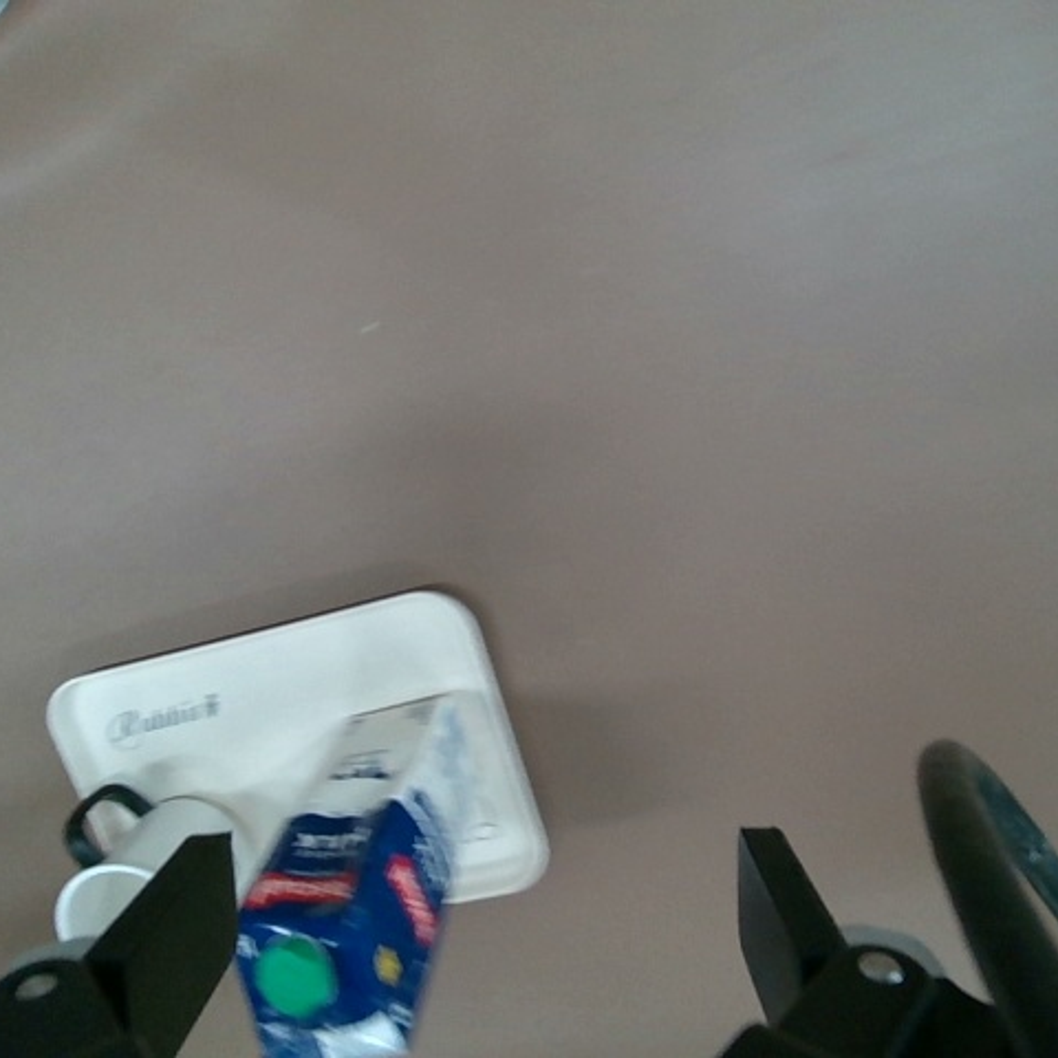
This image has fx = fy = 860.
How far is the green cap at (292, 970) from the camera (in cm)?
36.9
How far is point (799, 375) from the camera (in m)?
0.49
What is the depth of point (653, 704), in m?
0.55
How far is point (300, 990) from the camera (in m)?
0.36
